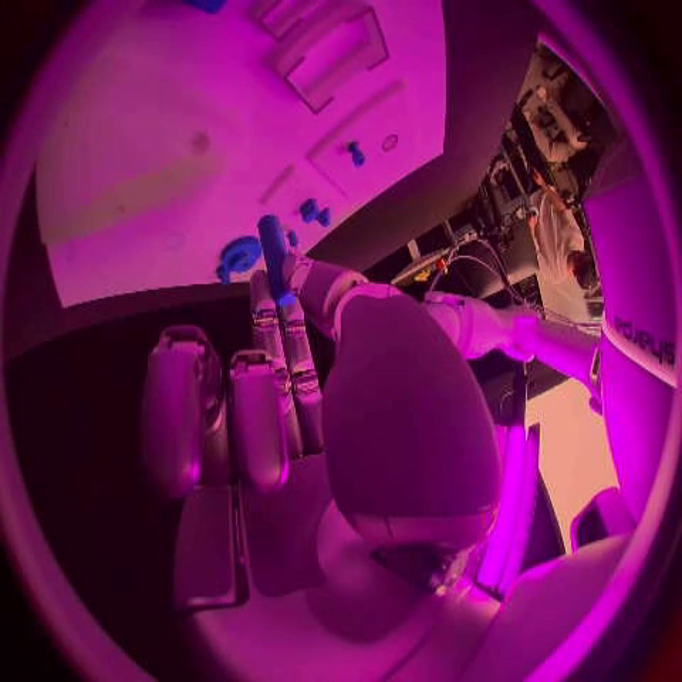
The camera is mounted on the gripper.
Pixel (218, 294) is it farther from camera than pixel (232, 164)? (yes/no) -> yes
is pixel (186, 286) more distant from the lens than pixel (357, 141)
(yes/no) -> yes
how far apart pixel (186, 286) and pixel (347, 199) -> About 27.0 centimetres apart.
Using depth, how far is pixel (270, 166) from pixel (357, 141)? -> It's about 9.2 centimetres.
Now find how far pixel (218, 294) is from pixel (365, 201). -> approx 30.8 centimetres
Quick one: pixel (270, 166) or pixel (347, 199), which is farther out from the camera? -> Pixel (347, 199), it's more distant.
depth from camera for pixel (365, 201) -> It's 28.1 centimetres away.
